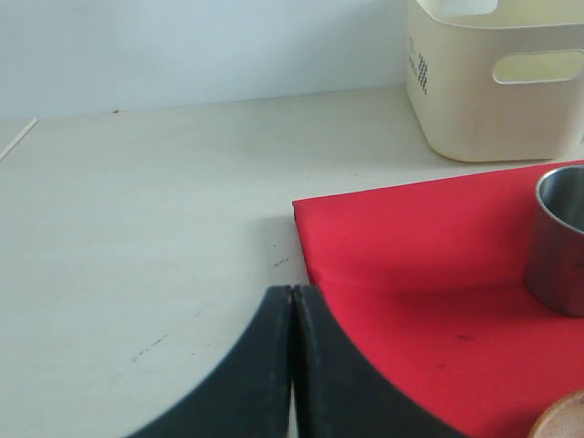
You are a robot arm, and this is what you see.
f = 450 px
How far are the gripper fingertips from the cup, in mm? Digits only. 245
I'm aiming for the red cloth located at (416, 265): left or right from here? right
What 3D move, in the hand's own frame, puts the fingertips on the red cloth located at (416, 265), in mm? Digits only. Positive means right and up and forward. [96, -99, 208]
